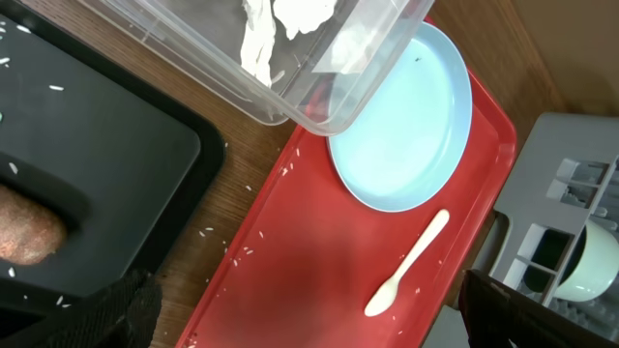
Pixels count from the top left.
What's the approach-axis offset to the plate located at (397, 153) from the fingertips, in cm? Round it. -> The forward offset of the plate located at (397, 153) from the gripper's fingertips along the gripper's pointing direction is 24 centimetres.
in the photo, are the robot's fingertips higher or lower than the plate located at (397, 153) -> The robot's fingertips are lower in the photo.
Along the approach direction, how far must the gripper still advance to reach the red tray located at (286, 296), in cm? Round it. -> To be level with the red tray located at (286, 296), the gripper must still advance 15 centimetres.
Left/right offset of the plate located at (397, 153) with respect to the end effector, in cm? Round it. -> In the left-right direction, the plate located at (397, 153) is displaced from the claw by 9 centimetres right.
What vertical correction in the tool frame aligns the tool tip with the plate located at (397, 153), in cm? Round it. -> The gripper's vertical error to the plate located at (397, 153), expressed in its own frame, is 5 centimetres down.
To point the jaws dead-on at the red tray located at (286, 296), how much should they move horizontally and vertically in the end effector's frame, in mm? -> Aligning the claw with the red tray located at (286, 296) in the end effector's frame takes 22 millimetres left and 169 millimetres down.
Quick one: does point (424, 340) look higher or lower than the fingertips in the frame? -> Point (424, 340) is lower in the frame.
